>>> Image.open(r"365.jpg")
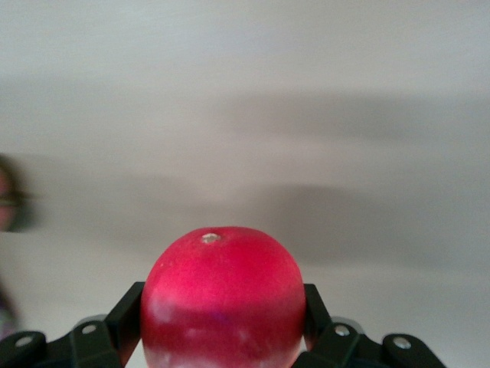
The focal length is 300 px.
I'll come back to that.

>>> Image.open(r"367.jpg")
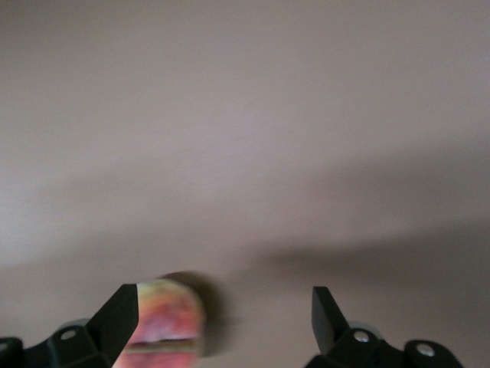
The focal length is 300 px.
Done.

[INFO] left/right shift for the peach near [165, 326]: left: 4.9 cm
